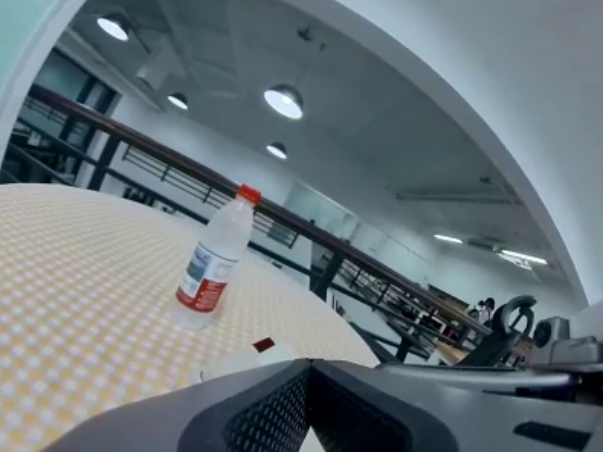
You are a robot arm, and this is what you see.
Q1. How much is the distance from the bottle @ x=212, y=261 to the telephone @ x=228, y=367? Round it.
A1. around 15 cm

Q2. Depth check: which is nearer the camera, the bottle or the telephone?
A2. the telephone

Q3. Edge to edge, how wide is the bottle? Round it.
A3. around 6 cm

